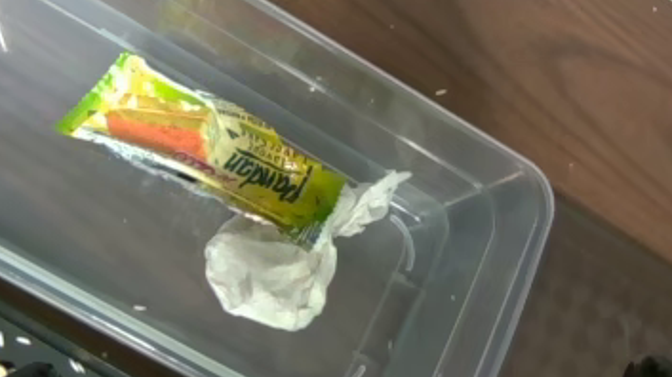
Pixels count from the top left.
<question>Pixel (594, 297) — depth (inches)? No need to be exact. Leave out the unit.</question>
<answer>14</answer>
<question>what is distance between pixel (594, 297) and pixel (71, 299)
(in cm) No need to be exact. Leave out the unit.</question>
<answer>28</answer>
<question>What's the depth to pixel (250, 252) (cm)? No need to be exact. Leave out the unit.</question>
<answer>28</answer>
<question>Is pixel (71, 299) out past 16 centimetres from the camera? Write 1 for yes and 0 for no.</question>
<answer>1</answer>
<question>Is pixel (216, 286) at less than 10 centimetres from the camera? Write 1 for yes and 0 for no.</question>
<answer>0</answer>
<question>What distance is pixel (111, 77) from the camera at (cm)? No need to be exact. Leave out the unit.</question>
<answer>31</answer>
